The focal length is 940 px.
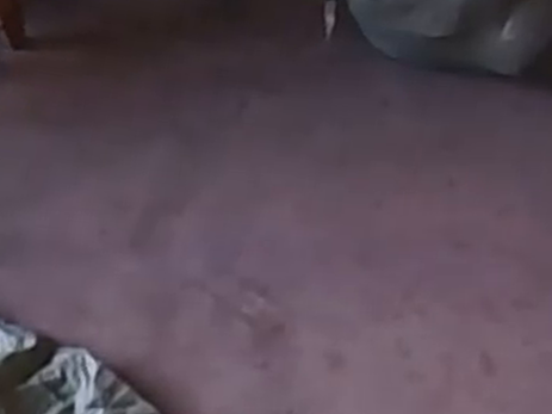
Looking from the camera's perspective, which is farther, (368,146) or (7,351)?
(368,146)

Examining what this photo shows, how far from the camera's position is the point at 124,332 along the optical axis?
1.33m

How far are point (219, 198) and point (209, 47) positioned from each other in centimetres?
42.2

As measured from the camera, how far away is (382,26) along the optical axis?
66.49 inches

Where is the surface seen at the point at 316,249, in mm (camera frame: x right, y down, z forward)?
(63, 64, 1453)

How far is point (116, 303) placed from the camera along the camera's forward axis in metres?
1.37

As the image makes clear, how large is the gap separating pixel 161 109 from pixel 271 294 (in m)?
0.51

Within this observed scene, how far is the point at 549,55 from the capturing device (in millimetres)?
1676

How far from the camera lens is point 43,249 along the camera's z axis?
4.720 ft

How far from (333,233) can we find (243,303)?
0.20 m

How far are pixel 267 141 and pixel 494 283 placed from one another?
493 mm

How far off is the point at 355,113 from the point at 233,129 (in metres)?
0.23

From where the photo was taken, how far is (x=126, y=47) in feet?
6.05

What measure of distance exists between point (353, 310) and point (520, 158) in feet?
1.68

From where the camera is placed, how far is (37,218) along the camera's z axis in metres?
1.48

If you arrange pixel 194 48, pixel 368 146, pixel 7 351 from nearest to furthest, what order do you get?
pixel 7 351 → pixel 368 146 → pixel 194 48

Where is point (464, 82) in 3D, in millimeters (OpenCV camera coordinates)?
(360, -236, 1768)

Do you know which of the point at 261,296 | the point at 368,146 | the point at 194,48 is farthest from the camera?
the point at 194,48

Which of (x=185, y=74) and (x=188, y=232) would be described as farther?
(x=185, y=74)

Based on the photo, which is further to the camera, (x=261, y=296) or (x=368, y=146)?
(x=368, y=146)

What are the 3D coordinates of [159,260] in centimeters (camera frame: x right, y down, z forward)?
(-17.1, 7.7, 143.6)

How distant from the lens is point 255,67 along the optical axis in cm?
180.3

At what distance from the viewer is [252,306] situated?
137.1 centimetres
